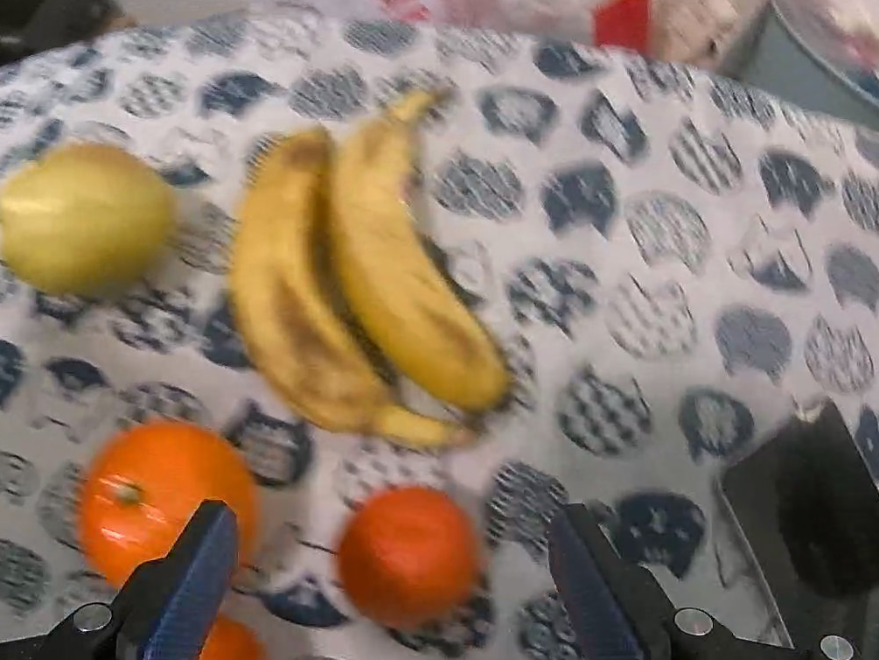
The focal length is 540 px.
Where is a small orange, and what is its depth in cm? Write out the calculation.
Location: (408, 553)
Opposite edges: (357, 609), (459, 506)
Size in the image = sqrt((459 - 357)^2 + (609 - 506)^2) = 145 px
Physical size ≈ 4.3 cm
Depth = focal length * physical size / size in the image = 540 * 4.3 / 145 = 16.0 cm
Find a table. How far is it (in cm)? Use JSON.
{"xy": [677, 299], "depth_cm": 20.9}
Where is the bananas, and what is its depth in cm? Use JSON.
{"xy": [362, 282], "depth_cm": 19.7}
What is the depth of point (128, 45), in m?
0.270
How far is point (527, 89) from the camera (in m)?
0.233
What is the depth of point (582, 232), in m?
0.219
